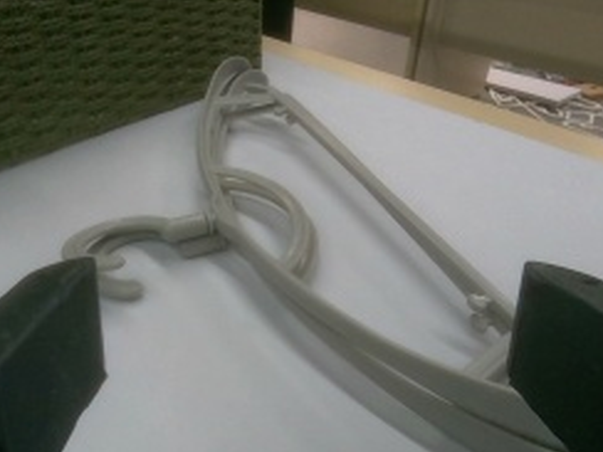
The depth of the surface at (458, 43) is 178.6 cm.
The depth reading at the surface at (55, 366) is 7.7 cm.
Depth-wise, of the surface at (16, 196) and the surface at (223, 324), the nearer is the surface at (223, 324).
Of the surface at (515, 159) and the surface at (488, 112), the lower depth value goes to the surface at (515, 159).
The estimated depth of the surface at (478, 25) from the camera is 171.9 cm.
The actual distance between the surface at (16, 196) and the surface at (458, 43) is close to 168.9 cm.
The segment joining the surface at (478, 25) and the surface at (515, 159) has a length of 145.2 cm.
